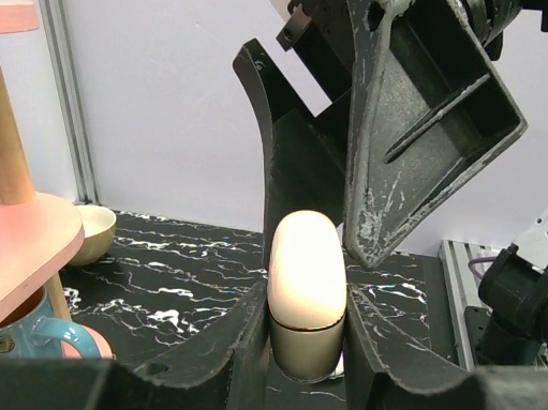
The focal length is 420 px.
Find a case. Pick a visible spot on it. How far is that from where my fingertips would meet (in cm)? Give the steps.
Where the fingertips would meet: at (305, 295), depth ≈ 14.9 cm
Case: at (307, 286), depth ≈ 11.1 cm
Forward = object depth - fingertip depth = 11.1 - 14.9 = -3.8 cm
Right of the fingertips ≈ 0.1 cm
Down from the fingertips ≈ -0.7 cm
Total distance = √(forward² + right² + down²) = √((-3.8)² + 0.1² + (-0.7)²) = 3.9 cm
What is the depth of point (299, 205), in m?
0.20
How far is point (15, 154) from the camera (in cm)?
36.5
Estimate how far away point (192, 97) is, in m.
0.74
